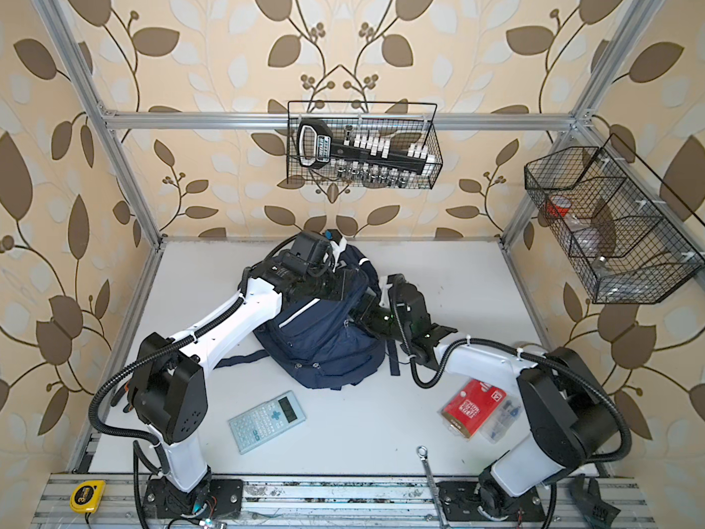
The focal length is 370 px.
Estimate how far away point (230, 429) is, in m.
0.844
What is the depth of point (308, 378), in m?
0.860
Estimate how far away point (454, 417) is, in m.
0.854
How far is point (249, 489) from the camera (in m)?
0.770
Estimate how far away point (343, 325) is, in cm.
83.1
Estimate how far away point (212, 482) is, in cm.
68.9
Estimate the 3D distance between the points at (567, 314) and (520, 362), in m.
0.615
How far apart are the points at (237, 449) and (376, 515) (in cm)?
32.0
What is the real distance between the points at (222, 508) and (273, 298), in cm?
47.8
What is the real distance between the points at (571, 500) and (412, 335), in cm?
49.1
